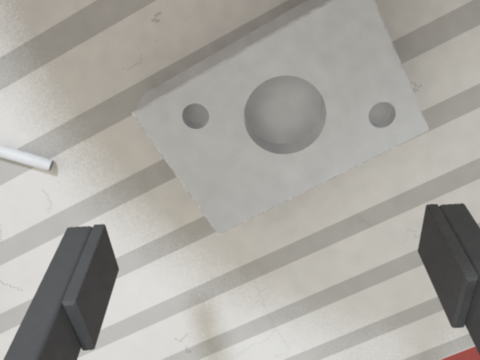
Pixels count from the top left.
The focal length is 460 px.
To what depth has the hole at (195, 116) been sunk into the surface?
4 millimeters
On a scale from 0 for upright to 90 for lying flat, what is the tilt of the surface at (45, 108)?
90 deg
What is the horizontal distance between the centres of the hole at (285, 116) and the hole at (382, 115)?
27 millimeters
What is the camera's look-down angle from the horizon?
63 deg
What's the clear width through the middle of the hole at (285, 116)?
23 millimeters
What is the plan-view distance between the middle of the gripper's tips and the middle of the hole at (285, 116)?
14 millimeters
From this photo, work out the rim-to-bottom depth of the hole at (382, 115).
4 millimeters
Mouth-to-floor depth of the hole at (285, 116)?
8 millimeters
